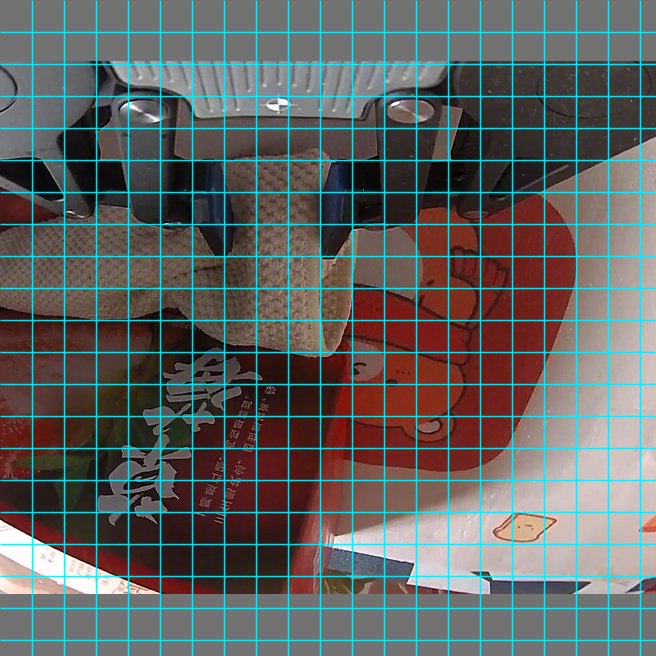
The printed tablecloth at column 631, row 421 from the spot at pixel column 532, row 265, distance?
11.8 cm.
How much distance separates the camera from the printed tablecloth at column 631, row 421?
20.2 cm.
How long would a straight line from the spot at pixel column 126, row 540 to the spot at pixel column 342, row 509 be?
21.6 cm.
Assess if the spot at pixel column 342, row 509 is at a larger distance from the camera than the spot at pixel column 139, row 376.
Yes.
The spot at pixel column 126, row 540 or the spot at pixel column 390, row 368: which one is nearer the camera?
The spot at pixel column 126, row 540.
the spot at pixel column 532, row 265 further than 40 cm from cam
No.
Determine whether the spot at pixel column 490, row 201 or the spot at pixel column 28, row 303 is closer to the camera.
The spot at pixel column 490, row 201.
